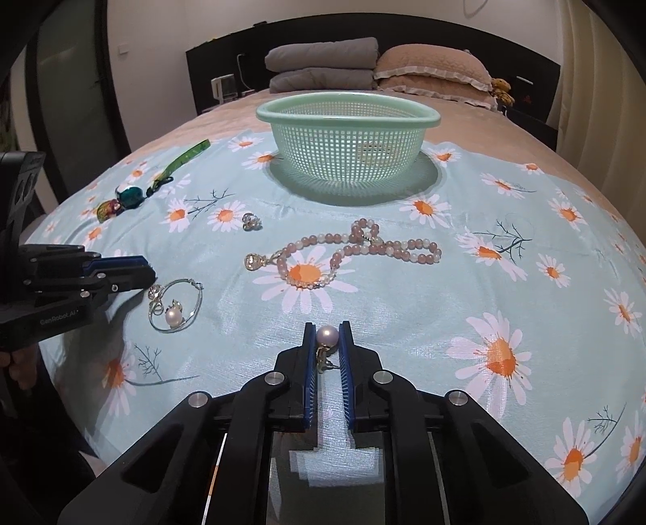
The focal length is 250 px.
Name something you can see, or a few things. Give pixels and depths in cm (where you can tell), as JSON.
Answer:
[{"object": "pearl earring", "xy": [327, 335], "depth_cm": 11.8}, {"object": "pink bead necklace", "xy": [343, 250]}, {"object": "small crystal ring", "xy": [250, 221]}, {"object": "green mesh basket", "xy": [347, 109]}]

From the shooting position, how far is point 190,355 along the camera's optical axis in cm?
12.2

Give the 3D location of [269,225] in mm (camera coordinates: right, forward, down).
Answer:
(-43, 202, -36)

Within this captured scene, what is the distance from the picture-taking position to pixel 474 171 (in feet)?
0.837

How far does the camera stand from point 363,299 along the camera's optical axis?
144 mm

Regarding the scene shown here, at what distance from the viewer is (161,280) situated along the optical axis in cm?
16.3

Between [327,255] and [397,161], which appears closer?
[327,255]

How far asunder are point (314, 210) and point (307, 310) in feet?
0.351

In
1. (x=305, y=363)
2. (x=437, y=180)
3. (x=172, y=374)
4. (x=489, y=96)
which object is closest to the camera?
(x=305, y=363)

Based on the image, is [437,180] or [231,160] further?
[231,160]

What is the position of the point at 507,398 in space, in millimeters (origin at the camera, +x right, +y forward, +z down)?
(96, 88, 67)

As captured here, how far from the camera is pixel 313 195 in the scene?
0.233 m

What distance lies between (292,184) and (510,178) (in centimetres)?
29.2

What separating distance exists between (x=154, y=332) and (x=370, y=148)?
0.222m

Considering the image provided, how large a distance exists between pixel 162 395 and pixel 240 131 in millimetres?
496

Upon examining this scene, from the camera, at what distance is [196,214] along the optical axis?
0.732 feet

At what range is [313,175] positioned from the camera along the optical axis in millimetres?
244

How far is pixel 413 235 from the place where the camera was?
7.36 inches
